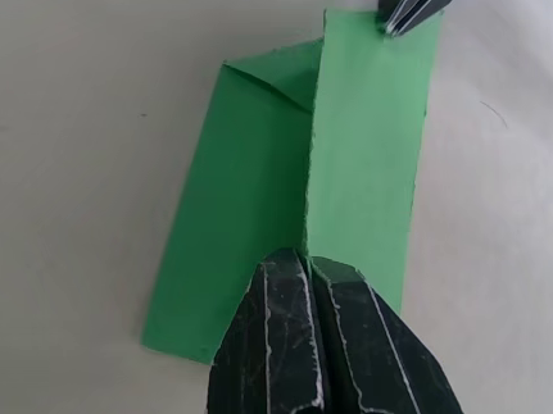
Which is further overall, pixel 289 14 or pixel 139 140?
pixel 289 14

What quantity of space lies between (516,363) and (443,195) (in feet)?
0.215

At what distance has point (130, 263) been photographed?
0.106 m

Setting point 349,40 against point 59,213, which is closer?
point 59,213

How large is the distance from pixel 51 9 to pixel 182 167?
0.044 m

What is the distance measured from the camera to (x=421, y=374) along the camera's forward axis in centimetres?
6.4

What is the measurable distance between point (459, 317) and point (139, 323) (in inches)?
4.15

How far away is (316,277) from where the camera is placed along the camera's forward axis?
8.8cm

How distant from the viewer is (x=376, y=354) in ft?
0.213

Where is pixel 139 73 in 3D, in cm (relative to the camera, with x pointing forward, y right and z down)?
(11.6, -3.2, -3.1)

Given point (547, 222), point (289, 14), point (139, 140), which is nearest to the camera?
point (139, 140)

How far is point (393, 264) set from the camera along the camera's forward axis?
0.441ft

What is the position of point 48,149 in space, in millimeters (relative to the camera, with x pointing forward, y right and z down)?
(101, -46, -12)

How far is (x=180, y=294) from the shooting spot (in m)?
0.111

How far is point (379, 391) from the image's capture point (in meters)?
0.060

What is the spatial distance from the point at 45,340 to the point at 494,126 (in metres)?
0.179

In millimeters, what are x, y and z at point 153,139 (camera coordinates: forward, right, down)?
(115, -28, -16)

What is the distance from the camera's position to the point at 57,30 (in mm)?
107

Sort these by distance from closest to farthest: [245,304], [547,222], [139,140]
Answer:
[245,304], [139,140], [547,222]

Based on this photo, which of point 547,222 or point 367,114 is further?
point 547,222

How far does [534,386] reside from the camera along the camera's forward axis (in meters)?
0.178
